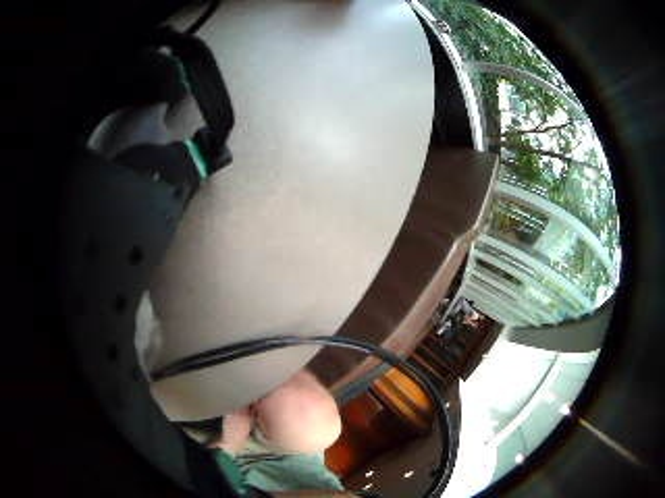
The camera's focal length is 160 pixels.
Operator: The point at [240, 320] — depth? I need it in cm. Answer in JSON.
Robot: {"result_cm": 9.0}
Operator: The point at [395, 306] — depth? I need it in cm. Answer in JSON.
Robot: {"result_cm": 52.2}
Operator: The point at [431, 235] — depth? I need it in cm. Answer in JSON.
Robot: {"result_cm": 59.5}
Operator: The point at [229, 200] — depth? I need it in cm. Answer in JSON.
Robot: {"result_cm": 6.7}
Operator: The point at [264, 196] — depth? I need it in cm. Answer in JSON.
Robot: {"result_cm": 7.6}
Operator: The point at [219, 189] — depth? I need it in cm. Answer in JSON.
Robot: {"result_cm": 6.2}
